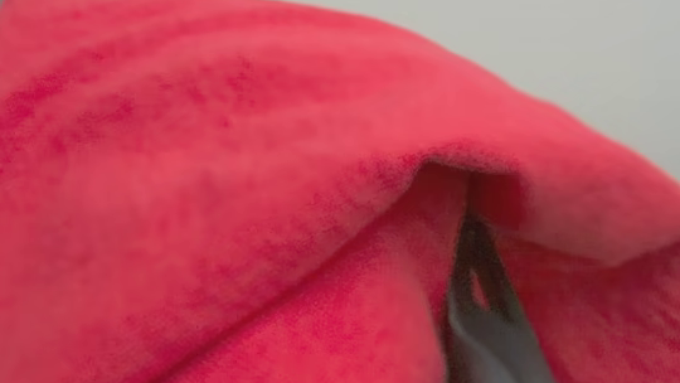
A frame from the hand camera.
Input: Between the surface at (450, 1) and the surface at (639, 135), what's the distance (inches)? No need to be exact.
Output: Approx. 10 inches
Input: Give me the range from the camera to the surface at (668, 114). Use inches. No need to be exact.
Output: Approx. 23 inches
Input: Tell me how far it is between the surface at (676, 76) and the surface at (613, 33). Use inches. No need to be exact.
Output: Approx. 3 inches
